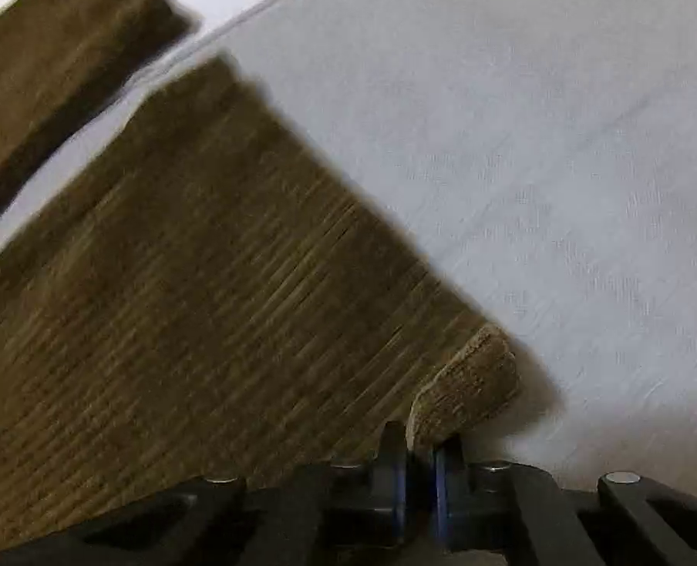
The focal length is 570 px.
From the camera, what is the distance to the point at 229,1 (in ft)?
1.018

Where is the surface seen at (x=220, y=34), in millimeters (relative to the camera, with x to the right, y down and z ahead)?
(-75, -138, 296)

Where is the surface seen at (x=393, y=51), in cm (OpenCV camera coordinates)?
(1.9, -11.0, 25.8)

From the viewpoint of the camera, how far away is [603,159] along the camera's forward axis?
0.206 m

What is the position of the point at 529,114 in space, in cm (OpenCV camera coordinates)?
(7.3, -7.1, 22.3)

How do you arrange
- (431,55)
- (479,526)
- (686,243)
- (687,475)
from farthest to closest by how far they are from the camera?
(431,55)
(686,243)
(687,475)
(479,526)

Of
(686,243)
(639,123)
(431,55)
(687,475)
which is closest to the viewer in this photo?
(687,475)

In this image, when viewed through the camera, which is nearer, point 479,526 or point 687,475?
point 479,526

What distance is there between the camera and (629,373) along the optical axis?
0.549 feet

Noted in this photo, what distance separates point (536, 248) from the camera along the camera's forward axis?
195mm

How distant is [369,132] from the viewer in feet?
0.776

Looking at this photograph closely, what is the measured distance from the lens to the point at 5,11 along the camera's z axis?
1.252ft

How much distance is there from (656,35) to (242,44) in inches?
8.30

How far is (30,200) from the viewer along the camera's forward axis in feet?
0.892

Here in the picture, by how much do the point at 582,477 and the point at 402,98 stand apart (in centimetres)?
17.1

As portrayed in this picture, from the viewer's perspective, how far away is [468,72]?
0.791 feet

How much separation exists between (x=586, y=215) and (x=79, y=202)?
0.210 metres

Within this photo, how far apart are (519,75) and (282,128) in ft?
0.346

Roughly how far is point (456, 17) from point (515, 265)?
143 millimetres

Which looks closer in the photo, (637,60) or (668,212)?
(668,212)

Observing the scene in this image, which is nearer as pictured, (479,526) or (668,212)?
(479,526)

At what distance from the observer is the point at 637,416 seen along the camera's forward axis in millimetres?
161

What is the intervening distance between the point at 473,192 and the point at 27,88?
28.9 centimetres
